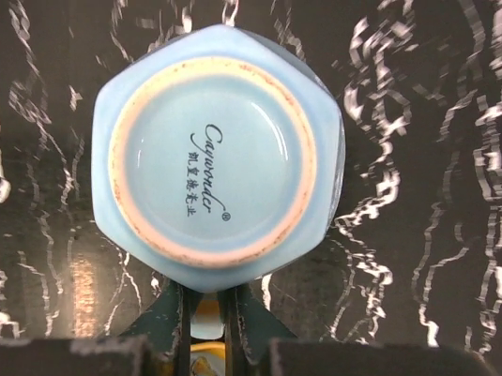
the light blue mug at (218, 136) z distance from camera (millimetres): 80
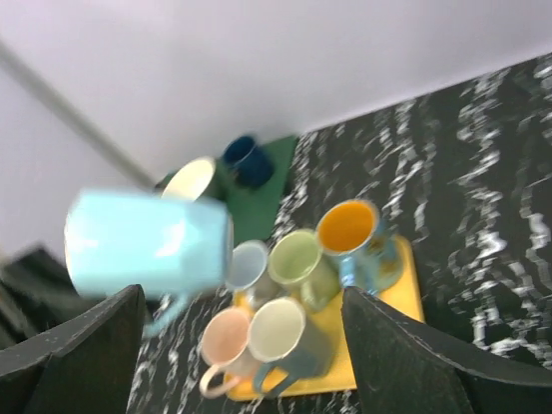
the handle at (216, 392) z distance from camera (millimetres): 601
